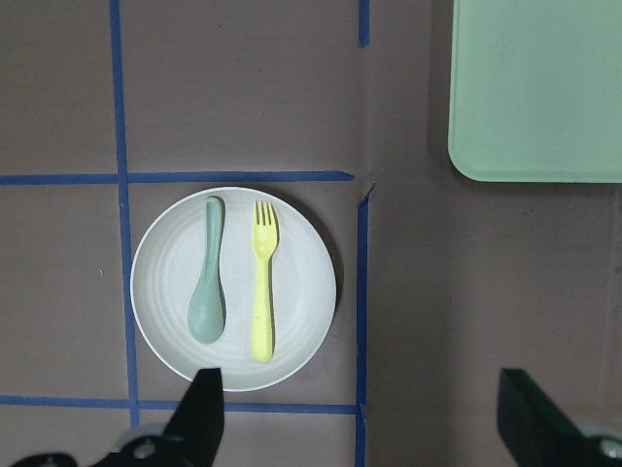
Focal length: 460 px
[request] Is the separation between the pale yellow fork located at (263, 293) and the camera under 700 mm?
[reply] yes
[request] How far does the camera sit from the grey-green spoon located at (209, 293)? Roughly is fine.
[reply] approx. 459 mm
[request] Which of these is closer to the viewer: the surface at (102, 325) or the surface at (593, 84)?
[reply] the surface at (593, 84)
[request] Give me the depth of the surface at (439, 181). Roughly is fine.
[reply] approx. 442 mm
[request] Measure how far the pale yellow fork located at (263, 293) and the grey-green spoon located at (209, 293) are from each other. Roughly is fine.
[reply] approx. 56 mm
